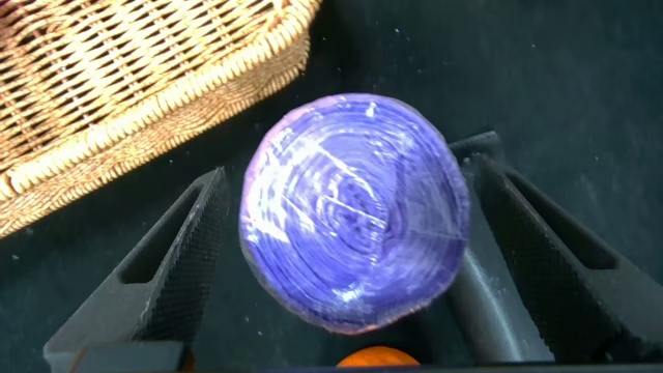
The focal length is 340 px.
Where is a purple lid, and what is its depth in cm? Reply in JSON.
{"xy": [352, 211], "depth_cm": 8.5}
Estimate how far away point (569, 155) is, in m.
0.20
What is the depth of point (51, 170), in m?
0.13
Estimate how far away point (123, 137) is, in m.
0.13
